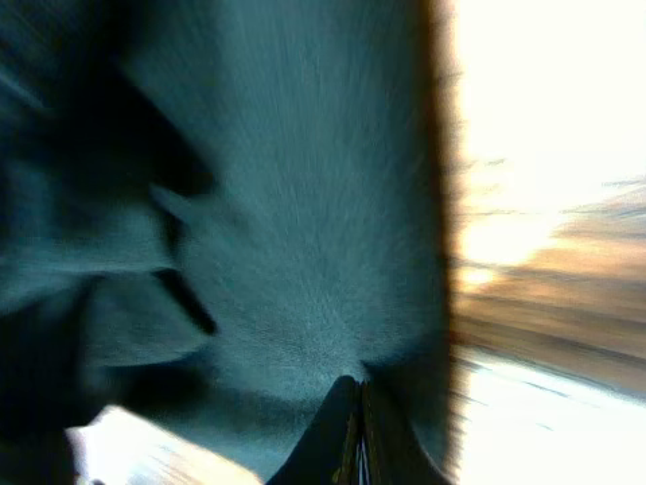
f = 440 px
### Estimate how far from the lens point (483, 97) is. Tell me briefly.
The camera is separated from point (483, 97) by 0.074 m.

### Point (198, 190) and point (483, 97): distance? Tell me briefly.
Point (198, 190) and point (483, 97) sit about 0.089 m from each other.

### So how far away from us is point (152, 85) in this picture? Tell me briefly.
Point (152, 85) lies at roughly 0.127 m from the camera.

### what is distance of point (198, 190) to the camera
Tell me briefly.
Point (198, 190) lies at roughly 0.134 m from the camera.

### Tell me the distance between point (614, 159) and point (633, 80). Tell me briefly.
The straight-line distance between point (614, 159) and point (633, 80) is 0.012 m.

### In three-dimensional space, how far apart are point (559, 406) and point (152, 85)? Tell me briefly.
The distance separating point (559, 406) and point (152, 85) is roughly 0.131 m.

### Work out how far point (559, 406) is from the camera's viewpoint. Tell me briefly.
In camera coordinates, point (559, 406) has a depth of 0.087 m.

### Point (633, 80) or point (432, 288): which one is nearer the camera? Tell me briefly.
Weighing point (633, 80) against point (432, 288) for camera distance, the nearer is point (633, 80).

